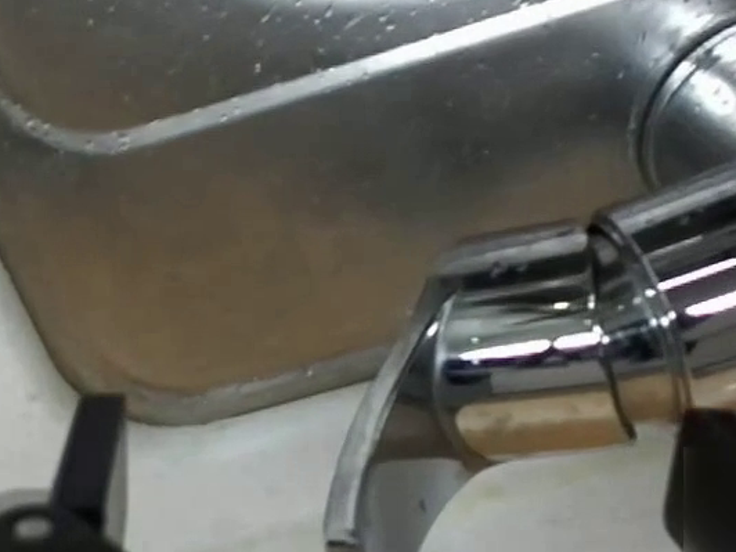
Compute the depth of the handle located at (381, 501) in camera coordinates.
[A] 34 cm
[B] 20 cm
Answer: B
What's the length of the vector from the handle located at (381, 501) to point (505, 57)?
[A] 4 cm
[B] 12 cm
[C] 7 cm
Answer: B
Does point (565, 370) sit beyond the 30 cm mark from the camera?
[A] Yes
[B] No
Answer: B
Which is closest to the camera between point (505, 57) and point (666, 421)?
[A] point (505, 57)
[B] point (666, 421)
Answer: B
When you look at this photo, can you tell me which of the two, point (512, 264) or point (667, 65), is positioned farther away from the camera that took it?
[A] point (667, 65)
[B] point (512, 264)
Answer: A
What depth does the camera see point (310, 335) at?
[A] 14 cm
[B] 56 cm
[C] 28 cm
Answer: C
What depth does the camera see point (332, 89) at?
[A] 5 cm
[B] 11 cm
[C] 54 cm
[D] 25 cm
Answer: D
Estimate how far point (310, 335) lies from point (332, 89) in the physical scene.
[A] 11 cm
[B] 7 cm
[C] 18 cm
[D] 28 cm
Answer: B
